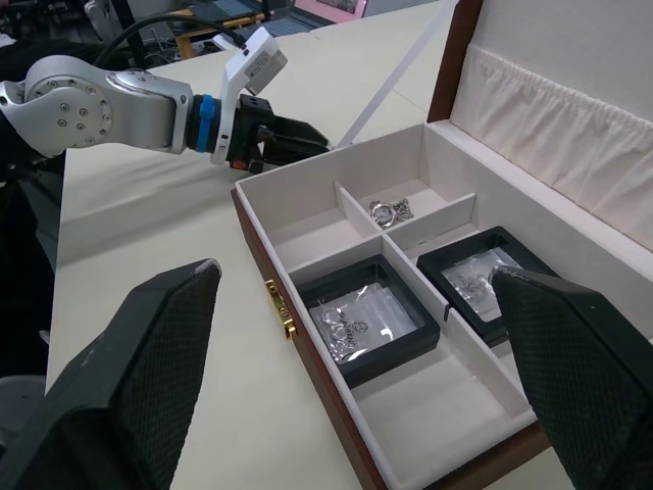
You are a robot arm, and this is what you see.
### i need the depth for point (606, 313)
70 mm

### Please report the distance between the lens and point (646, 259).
209 mm

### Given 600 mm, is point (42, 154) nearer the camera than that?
yes

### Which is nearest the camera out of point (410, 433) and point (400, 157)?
point (410, 433)

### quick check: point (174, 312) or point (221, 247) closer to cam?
point (174, 312)

